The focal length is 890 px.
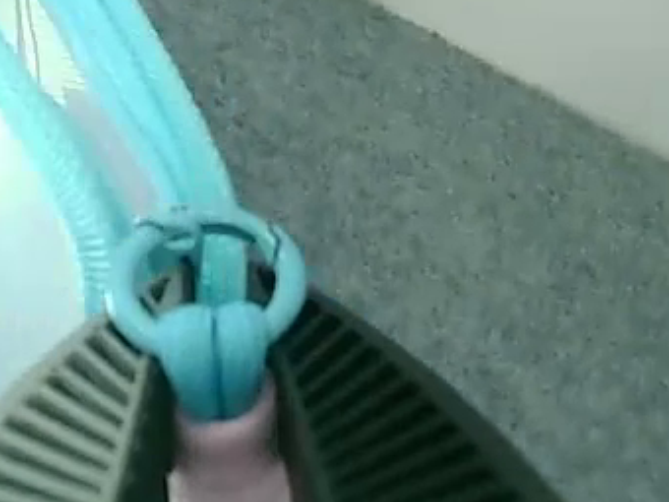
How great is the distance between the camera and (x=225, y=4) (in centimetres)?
39.6

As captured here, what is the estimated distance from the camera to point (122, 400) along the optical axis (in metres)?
0.102

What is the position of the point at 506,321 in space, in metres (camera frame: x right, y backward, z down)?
(0.077, -0.406, 0.032)

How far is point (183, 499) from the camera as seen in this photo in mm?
119

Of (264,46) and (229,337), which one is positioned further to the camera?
(264,46)

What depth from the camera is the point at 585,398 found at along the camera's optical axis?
1.350 ft

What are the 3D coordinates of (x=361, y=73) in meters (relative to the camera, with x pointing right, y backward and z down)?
(0.013, -0.414, -0.083)

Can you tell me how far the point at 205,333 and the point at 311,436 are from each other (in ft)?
0.063

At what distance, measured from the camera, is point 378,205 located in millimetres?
397

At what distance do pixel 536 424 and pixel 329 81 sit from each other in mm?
177

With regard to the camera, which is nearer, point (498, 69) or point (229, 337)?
point (229, 337)

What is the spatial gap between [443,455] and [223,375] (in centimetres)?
3.0

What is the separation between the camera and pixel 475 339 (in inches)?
15.64

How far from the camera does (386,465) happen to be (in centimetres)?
9.3

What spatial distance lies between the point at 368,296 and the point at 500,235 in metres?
0.078

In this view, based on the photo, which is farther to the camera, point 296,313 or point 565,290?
point 565,290

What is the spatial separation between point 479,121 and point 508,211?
4.7cm

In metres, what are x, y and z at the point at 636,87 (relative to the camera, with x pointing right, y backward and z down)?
(0.163, -0.481, -0.088)

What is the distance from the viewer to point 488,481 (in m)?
0.090

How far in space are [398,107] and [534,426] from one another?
0.155 metres

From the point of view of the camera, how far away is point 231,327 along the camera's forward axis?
0.109 m
